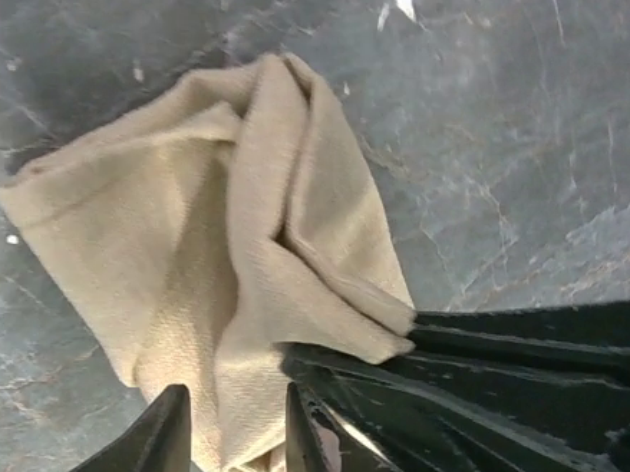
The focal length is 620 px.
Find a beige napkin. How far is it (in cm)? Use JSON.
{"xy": [197, 218], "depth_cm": 14.9}
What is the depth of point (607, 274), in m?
0.233
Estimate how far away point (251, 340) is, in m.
0.150
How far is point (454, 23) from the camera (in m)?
0.174
